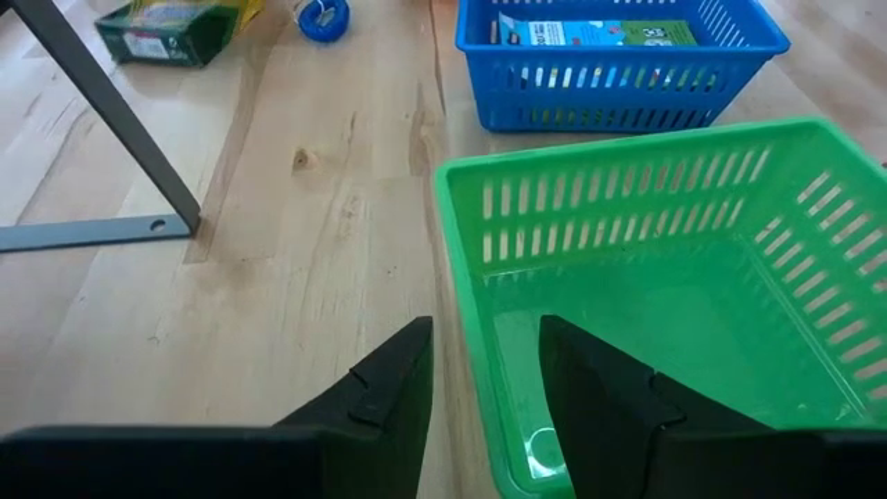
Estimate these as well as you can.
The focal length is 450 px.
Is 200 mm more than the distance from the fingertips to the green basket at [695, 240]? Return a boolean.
True
